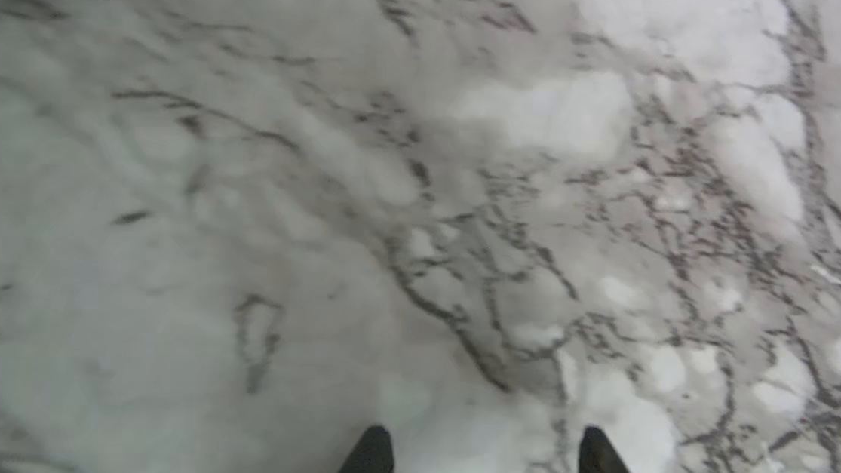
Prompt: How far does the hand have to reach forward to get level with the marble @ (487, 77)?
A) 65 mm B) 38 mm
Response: B)

